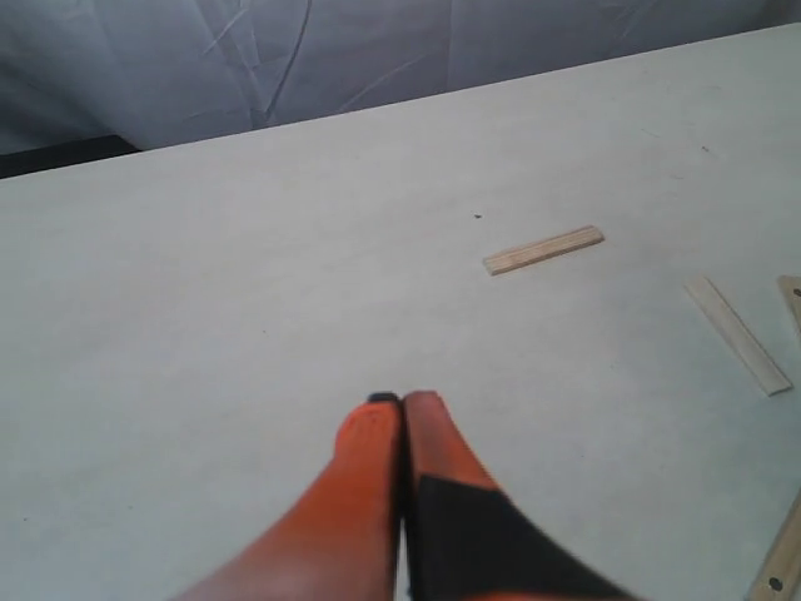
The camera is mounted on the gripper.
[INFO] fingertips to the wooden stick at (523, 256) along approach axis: 411 mm
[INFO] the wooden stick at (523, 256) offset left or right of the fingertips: right by 108 mm
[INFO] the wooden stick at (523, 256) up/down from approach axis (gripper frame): down by 104 mm
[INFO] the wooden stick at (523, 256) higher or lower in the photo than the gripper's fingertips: higher
